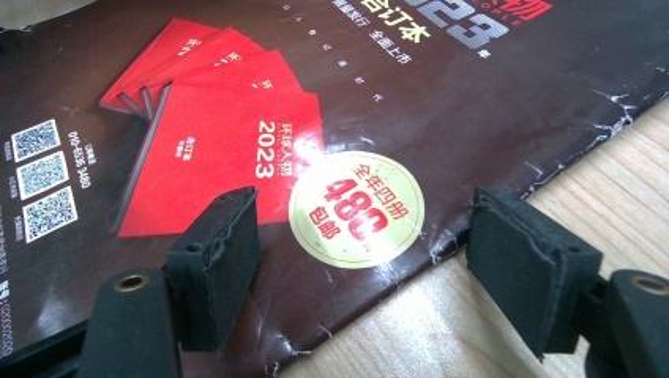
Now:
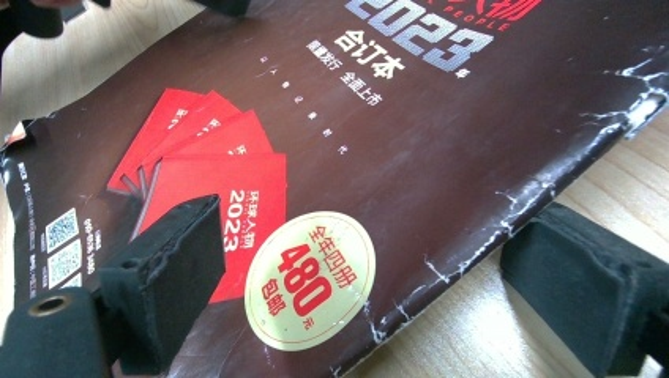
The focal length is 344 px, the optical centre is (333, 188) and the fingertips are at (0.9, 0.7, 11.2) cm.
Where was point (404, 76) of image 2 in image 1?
[431, 43]
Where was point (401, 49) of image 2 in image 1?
[426, 19]
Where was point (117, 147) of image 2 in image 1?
[113, 65]
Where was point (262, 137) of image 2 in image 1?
[290, 76]
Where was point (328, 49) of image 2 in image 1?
[355, 8]
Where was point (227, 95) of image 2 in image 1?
[248, 33]
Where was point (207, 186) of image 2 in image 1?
[230, 115]
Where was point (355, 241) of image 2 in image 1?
[403, 181]
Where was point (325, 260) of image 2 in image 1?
[376, 195]
